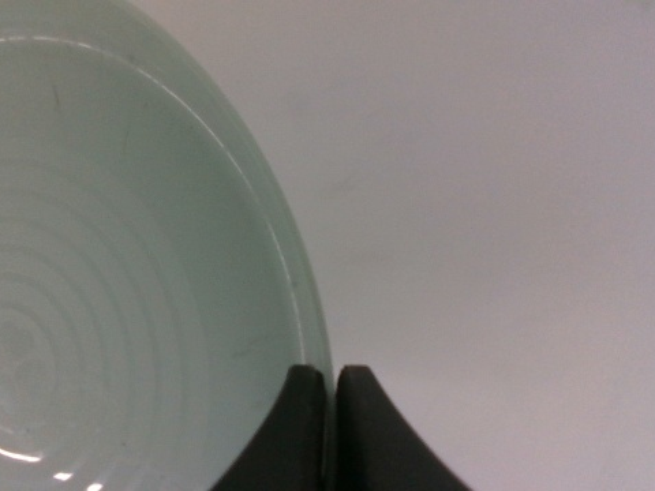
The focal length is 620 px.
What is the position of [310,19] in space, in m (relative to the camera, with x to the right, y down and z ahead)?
(-0.007, -0.098, 0.267)

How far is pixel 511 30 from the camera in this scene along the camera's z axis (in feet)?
0.82

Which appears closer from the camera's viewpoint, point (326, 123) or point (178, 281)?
point (178, 281)

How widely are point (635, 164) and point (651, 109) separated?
0.02m

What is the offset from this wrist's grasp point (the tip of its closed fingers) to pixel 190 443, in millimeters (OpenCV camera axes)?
(-31, 13, 19)

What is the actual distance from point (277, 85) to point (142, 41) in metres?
0.07

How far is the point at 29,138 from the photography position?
0.14 m

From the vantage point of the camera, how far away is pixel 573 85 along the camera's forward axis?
0.24 m

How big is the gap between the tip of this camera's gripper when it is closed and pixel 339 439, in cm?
1.3

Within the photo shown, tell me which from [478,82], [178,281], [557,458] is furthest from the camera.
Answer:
[478,82]

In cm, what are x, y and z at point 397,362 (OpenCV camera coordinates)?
(2.7, 4.6, 24.3)

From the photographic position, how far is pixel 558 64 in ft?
0.80

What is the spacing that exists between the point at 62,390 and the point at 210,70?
0.570 feet

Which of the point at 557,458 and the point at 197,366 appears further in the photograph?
the point at 557,458

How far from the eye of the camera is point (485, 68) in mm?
250

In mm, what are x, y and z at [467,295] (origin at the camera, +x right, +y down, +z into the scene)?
(54, 19, 240)

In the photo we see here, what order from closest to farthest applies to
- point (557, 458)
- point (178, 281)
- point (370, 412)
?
point (370, 412), point (178, 281), point (557, 458)

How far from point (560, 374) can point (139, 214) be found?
0.547 feet

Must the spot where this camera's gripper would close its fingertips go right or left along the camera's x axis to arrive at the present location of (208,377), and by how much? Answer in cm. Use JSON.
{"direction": "left", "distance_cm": 2.7}

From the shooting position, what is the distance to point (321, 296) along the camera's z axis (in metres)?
0.25

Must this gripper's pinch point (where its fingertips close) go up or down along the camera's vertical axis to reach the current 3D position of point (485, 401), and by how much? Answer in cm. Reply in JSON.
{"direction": "down", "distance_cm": 2.7}

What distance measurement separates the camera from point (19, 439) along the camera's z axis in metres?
0.14

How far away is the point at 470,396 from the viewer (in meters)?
0.24

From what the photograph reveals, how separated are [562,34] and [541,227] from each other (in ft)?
0.25

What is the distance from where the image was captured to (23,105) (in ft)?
0.46

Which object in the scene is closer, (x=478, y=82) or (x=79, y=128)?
(x=79, y=128)

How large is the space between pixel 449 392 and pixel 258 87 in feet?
0.49
